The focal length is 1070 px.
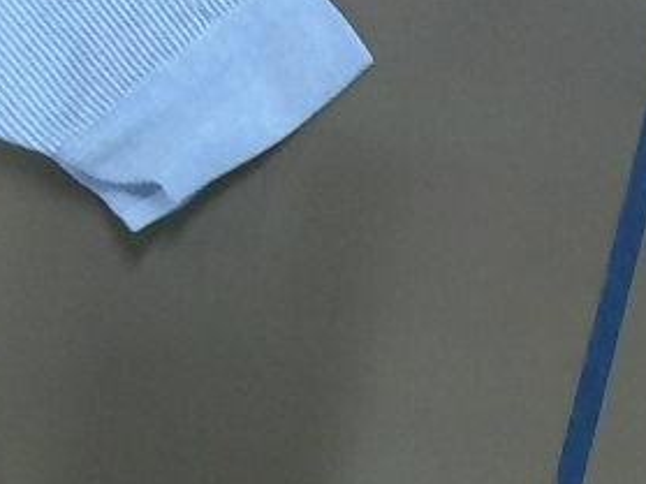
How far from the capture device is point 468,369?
36.4 centimetres

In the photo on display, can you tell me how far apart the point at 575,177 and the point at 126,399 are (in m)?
0.171

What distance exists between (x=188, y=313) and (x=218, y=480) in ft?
0.187

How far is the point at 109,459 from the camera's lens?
0.373 m

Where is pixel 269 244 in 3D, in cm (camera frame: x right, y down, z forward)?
(-1.8, 0.1, 37.4)

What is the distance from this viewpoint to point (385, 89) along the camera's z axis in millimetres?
375

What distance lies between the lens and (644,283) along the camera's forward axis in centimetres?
36.1

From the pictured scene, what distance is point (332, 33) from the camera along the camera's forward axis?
0.377 metres

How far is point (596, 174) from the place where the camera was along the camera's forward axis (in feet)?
1.198

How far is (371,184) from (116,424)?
0.118 m

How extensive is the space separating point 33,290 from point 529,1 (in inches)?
7.74

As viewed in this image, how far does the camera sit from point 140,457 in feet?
1.221

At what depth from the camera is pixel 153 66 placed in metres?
0.380

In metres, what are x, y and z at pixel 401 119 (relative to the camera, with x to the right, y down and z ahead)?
(0.027, -0.043, 0.373)

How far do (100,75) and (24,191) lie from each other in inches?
1.85

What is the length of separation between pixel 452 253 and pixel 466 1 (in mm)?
89

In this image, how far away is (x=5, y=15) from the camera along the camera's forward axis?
386 millimetres

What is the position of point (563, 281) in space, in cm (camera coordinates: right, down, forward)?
(8.3, 1.4, 36.4)
